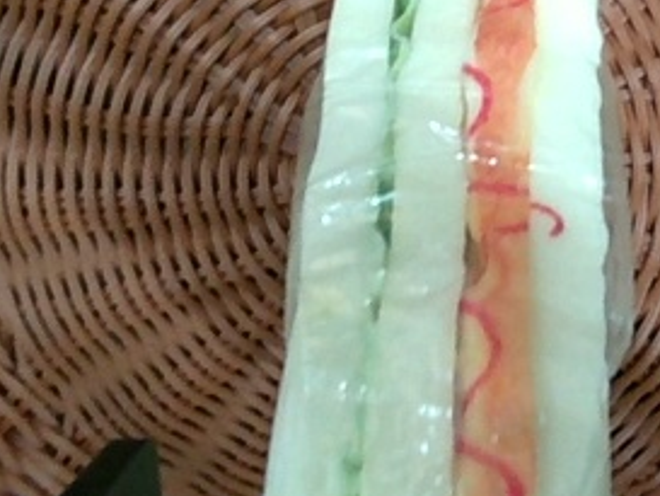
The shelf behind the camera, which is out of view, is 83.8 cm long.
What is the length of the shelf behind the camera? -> 83.8 cm
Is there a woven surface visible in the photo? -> Yes, a brown woven surface is visible.
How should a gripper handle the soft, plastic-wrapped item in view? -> Grip it gently on its sides so that it isn't squashed and the wrapping doesn't tear.
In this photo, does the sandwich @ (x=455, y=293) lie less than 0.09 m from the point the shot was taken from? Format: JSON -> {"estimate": false}
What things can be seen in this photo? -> A sandwich in clear plastic wrap, a brown woven basket, and a dark gripper tip at the bottom edge.
